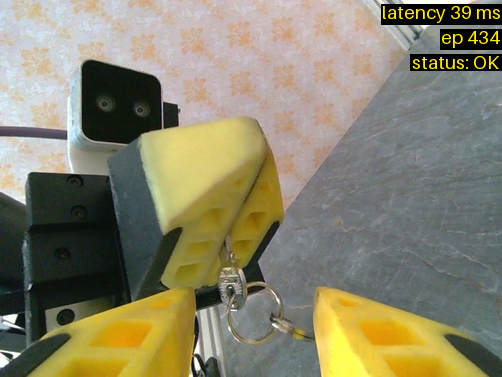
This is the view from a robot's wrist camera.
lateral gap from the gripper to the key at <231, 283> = left 0.009 m
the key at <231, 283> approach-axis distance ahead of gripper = 0.022 m
